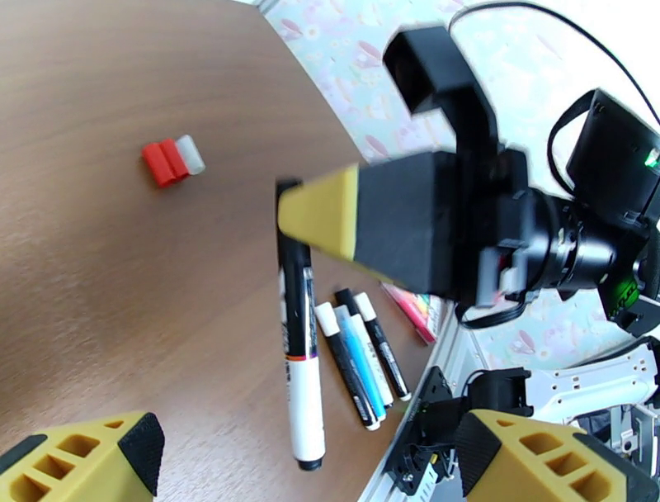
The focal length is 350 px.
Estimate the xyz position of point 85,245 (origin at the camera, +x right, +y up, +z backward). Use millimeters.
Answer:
(-159, 11, -201)

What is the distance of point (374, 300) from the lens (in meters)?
0.43

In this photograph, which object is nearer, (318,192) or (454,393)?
(318,192)

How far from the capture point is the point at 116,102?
0.834 feet

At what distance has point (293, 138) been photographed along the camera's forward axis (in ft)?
1.43

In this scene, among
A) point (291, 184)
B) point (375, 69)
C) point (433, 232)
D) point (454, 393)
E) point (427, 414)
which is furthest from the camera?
point (375, 69)

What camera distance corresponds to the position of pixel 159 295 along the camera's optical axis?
0.766 ft

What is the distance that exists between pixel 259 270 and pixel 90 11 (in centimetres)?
37.7

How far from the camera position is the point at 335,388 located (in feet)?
1.06

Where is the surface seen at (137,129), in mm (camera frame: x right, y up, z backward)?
(-159, 118, -265)

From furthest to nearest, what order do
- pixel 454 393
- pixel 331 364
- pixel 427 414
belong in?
1. pixel 454 393
2. pixel 427 414
3. pixel 331 364

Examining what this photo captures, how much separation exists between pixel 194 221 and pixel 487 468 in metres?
0.27

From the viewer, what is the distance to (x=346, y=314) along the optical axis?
35.8 centimetres

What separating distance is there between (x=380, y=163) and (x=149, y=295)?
18.5 cm

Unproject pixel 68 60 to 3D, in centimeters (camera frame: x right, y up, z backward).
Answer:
(-23.7, 19.3, -22.1)

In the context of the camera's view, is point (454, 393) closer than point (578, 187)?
No

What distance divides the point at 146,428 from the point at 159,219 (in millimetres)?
208

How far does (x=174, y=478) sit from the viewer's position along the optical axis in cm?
18.3

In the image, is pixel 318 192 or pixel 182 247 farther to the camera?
pixel 182 247

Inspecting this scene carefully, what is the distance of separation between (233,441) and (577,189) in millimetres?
280

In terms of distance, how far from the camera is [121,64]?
26.9 cm

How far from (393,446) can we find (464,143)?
13.07 inches

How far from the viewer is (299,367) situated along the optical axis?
14.0cm
